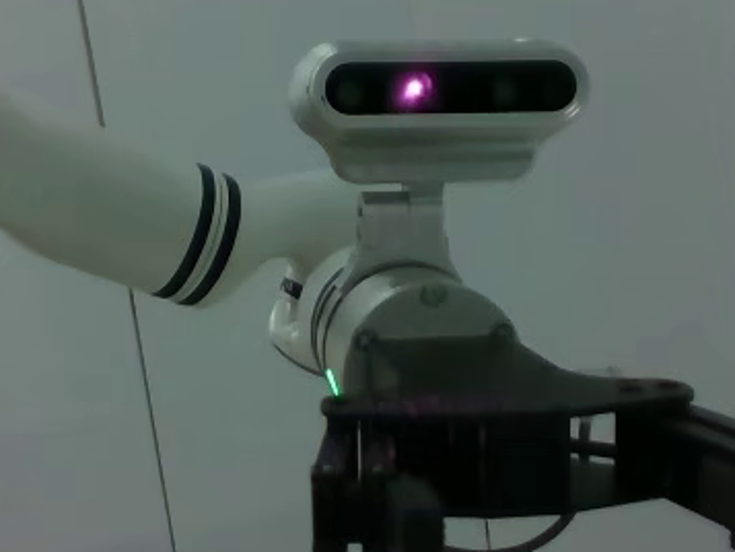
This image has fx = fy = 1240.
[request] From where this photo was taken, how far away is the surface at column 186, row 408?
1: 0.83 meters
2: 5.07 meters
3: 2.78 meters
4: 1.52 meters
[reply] 4: 1.52 meters
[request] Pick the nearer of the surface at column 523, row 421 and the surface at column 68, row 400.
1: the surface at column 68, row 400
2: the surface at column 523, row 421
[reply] 2: the surface at column 523, row 421
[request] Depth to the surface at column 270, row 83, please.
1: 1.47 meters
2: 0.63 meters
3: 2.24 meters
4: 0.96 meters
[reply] 1: 1.47 meters
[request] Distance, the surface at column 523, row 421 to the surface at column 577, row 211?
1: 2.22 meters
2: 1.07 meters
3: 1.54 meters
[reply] 2: 1.07 meters
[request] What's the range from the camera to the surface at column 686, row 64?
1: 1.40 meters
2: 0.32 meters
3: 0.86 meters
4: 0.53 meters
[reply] 1: 1.40 meters
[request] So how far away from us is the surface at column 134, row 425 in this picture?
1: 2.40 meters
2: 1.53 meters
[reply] 2: 1.53 meters
